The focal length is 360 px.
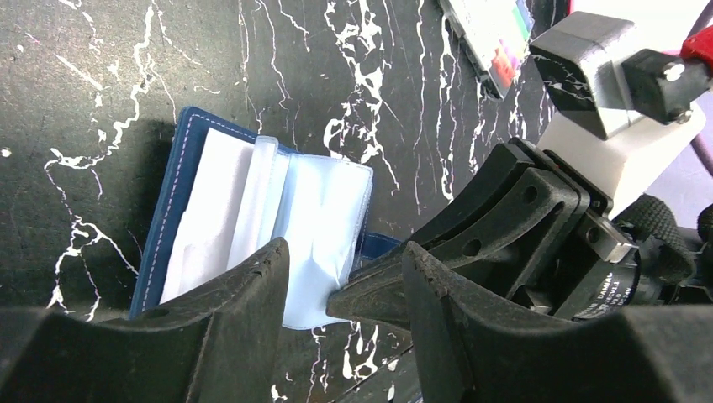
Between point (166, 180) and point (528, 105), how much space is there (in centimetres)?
43.7

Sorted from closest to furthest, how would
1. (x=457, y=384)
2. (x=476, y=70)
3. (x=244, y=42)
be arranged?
(x=457, y=384) < (x=244, y=42) < (x=476, y=70)

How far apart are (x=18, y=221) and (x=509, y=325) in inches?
6.93

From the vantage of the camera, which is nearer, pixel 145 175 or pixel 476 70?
pixel 145 175

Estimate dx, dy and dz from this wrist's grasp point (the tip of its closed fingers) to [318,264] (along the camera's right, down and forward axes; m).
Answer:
(-0.014, 0.012, 0.036)

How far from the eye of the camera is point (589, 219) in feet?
0.474

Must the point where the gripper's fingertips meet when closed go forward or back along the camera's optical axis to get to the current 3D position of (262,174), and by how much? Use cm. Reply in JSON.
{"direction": "forward", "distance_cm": 2.0}

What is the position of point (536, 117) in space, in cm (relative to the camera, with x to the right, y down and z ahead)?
(24.7, -11.6, 47.6)

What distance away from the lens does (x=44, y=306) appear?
150 mm

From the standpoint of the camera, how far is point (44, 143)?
142 mm

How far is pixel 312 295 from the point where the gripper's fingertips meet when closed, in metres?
0.050

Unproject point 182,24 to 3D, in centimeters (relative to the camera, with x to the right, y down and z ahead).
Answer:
(-7.9, -8.5, 17.0)

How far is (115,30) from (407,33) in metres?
0.199

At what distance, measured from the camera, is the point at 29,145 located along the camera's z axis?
13.9 centimetres

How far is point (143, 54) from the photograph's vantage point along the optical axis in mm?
161

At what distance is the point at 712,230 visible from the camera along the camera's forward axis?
6.29 inches

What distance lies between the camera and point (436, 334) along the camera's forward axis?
91mm

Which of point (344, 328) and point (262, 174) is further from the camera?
point (344, 328)

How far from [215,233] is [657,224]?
0.215 meters

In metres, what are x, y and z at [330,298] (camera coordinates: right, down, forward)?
(-0.010, 0.048, 0.186)

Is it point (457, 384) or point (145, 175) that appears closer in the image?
point (457, 384)

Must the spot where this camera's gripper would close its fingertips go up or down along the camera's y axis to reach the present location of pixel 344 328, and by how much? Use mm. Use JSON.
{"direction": "down", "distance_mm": 78}

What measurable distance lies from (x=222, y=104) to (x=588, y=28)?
16.8 centimetres

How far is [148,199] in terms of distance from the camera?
17.1 cm

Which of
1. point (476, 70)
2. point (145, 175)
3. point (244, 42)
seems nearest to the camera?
point (145, 175)

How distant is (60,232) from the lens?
0.492ft

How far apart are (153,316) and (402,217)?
9.91 inches
